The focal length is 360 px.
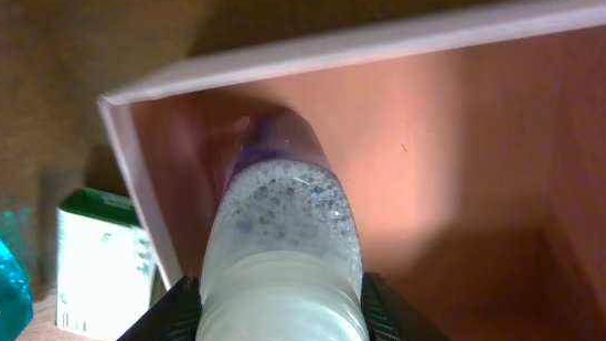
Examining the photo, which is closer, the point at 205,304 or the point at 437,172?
the point at 205,304

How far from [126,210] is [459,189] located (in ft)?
0.612

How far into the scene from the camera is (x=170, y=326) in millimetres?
69

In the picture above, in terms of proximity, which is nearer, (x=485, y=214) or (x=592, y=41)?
(x=592, y=41)

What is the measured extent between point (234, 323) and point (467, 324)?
21.8cm

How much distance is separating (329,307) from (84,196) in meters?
0.172

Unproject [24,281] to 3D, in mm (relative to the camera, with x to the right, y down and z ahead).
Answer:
(-174, 70, 215)

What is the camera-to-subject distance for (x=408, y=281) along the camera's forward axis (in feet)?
0.768

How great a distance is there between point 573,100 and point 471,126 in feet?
0.156

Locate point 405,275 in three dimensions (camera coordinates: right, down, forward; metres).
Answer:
(0.065, 0.067, 0.232)

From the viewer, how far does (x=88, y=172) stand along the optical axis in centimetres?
19.5

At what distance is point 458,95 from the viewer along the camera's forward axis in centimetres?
18.8

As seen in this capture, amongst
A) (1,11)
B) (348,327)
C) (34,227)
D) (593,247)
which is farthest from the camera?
(34,227)

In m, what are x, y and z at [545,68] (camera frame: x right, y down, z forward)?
(0.122, -0.051, 0.184)

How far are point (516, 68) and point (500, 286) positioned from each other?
140 mm

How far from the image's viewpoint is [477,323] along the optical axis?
9.37 inches

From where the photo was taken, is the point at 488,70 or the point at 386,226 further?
the point at 386,226

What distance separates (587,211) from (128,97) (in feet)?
0.703

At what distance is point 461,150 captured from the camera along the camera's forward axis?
20.0 cm

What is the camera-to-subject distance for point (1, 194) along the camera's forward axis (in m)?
0.198

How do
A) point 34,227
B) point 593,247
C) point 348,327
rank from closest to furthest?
1. point 348,327
2. point 593,247
3. point 34,227

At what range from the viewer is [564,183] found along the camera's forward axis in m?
0.199

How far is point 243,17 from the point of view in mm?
169
